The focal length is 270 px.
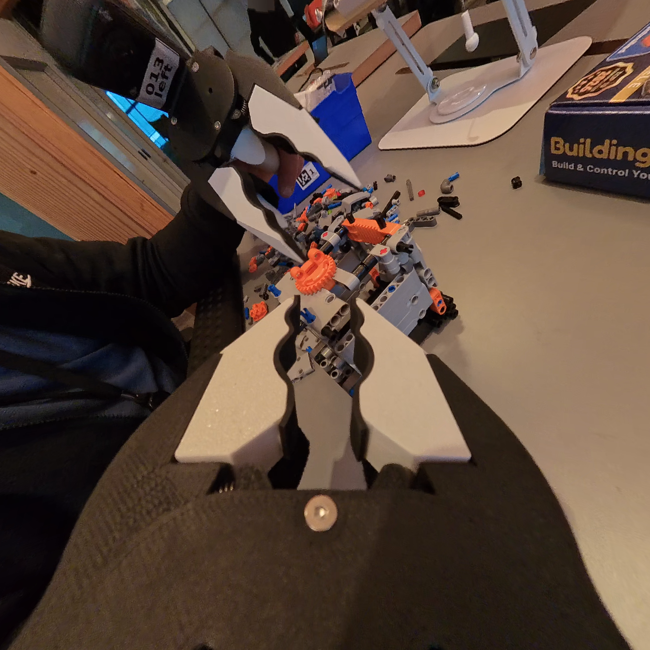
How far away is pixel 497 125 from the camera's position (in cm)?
31.0

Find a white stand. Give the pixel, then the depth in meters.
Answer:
(485, 98), 0.349 meters

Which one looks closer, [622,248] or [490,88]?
[622,248]

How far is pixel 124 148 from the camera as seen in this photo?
405.0cm

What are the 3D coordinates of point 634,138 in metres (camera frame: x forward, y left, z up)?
(0.163, -0.185, 0.111)

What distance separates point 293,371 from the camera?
0.899 feet

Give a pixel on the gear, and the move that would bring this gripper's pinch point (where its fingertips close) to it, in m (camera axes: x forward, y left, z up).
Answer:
[313,271], offset (0.020, 0.008, 0.019)

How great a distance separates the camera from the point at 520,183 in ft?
0.806

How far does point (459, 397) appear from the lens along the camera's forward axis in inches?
3.06

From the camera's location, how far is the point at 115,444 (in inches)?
11.45

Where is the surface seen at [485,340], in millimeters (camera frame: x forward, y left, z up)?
(192, -114, -11)

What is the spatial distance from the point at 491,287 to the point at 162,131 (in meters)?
5.393

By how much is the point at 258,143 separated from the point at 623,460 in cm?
30.7

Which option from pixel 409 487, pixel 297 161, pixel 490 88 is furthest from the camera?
pixel 490 88

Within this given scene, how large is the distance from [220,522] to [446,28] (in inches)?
36.61

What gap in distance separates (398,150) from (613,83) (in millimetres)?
283

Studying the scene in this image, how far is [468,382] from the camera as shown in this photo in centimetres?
18.4

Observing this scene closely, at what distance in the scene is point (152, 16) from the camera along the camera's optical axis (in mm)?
4108
